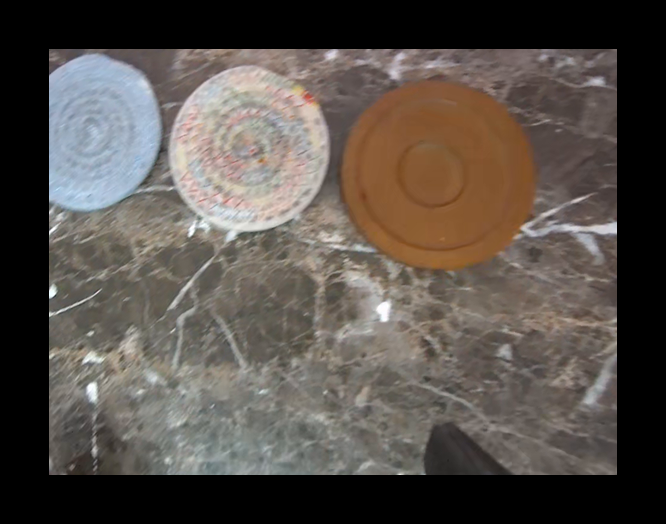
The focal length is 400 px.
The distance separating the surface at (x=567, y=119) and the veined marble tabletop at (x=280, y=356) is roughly 8.7 in.
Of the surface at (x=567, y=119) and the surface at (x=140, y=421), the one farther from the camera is the surface at (x=567, y=119).
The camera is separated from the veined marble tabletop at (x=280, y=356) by 10.0 in.
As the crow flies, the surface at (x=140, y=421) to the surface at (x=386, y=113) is 9.3 in.
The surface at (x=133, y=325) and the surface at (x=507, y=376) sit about 8.8 in from each other.
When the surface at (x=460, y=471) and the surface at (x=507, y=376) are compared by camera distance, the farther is the surface at (x=507, y=376).
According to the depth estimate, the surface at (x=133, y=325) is 9.6 in from the camera.
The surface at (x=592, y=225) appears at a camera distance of 11.0 in.
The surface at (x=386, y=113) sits 10.3 in from the camera.
